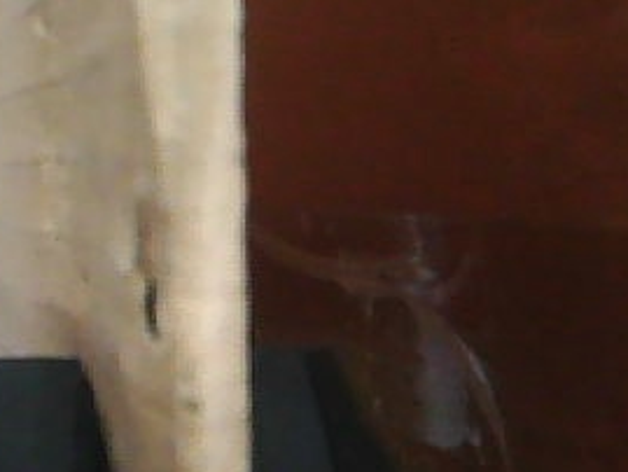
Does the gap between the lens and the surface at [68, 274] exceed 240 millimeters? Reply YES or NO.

NO

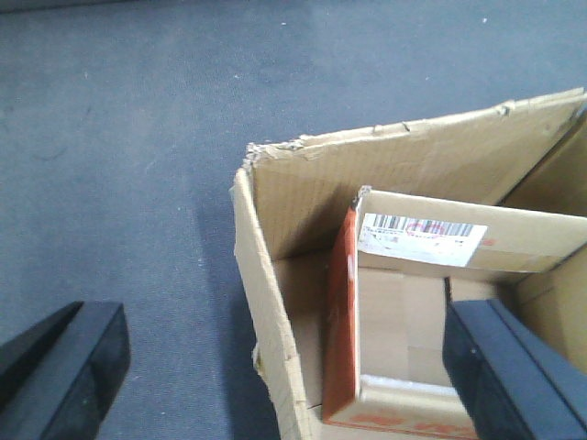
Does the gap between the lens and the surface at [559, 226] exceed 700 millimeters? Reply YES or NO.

NO

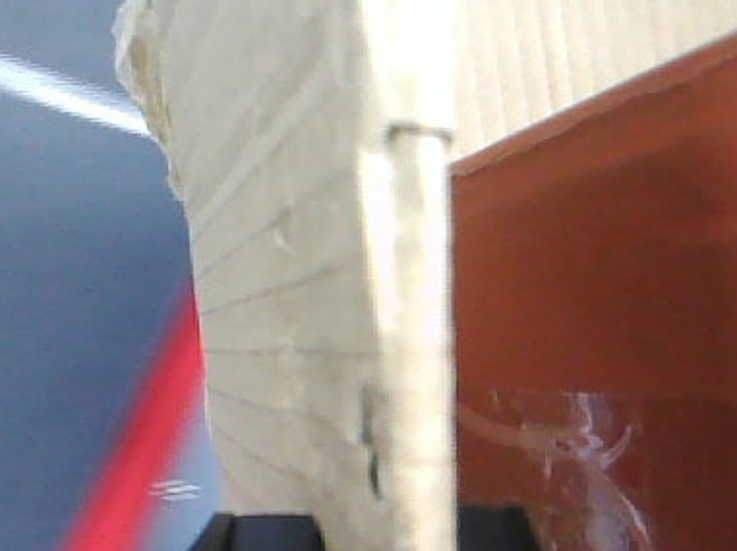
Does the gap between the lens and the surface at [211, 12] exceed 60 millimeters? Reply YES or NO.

YES

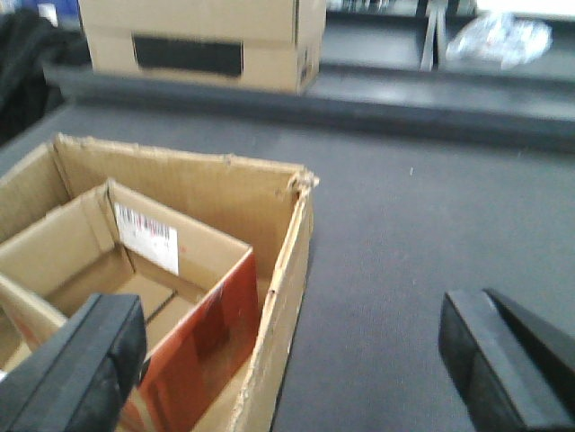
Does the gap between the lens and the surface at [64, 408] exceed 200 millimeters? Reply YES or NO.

NO

